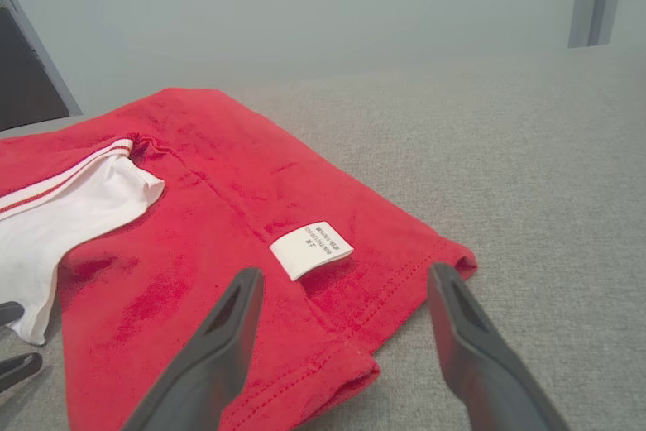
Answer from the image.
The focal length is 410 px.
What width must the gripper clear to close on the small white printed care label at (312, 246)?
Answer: I'd put it at 29 millimetres.
